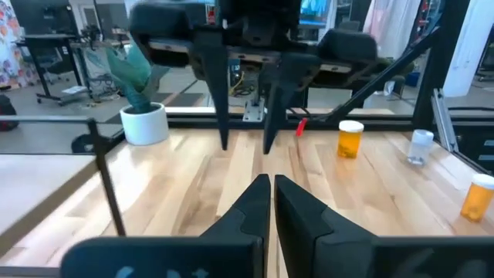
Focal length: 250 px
Question: Depth of the orange bottle at pixel 481,191 from the viewer in centimetres?
Answer: About 31.9 centimetres

Question: Quick one: depth of the white cap at pixel 352,127 in centimetres?
Answer: About 48.3 centimetres

Question: What is the longest measurement of the white bottle at pixel 422,138 in centimetres?
Answer: About 6.8 centimetres

